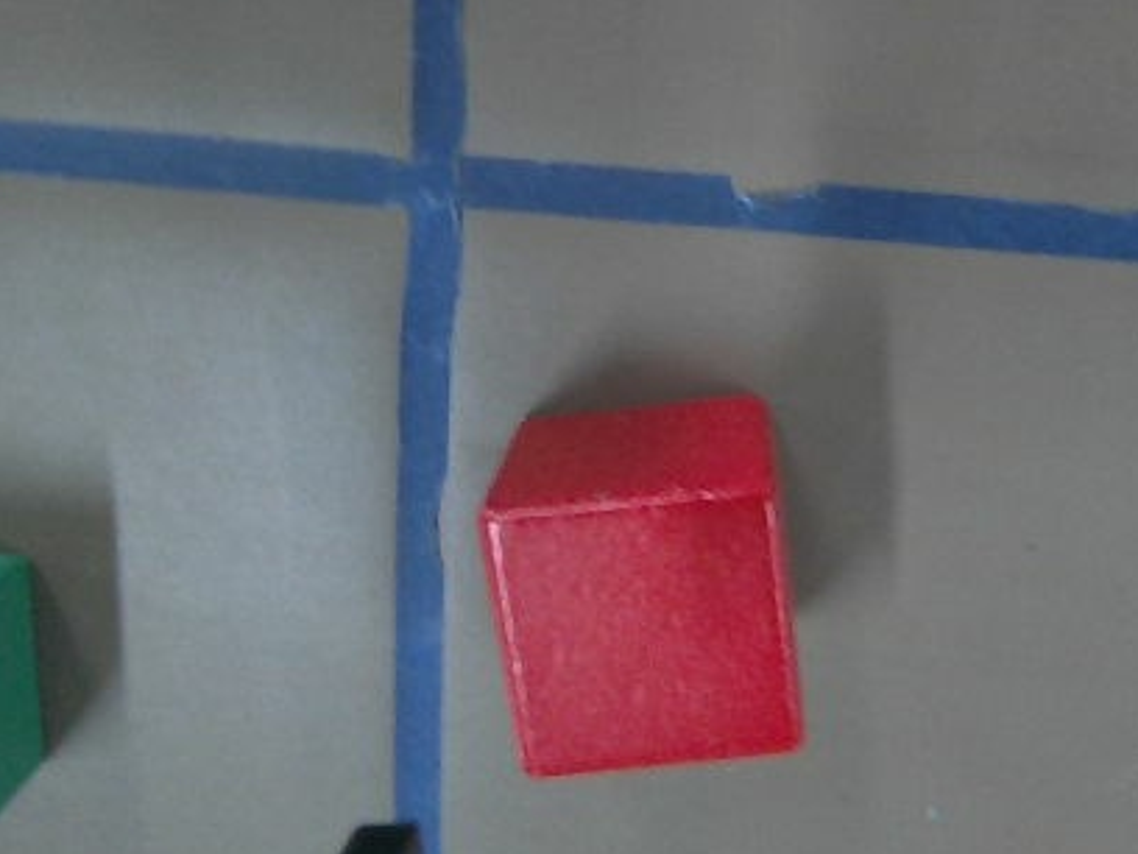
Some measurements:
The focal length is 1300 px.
| the red block at (631, 528) real width | 1.9 inches |
| the red block at (631, 528) z-depth | 8.2 inches |
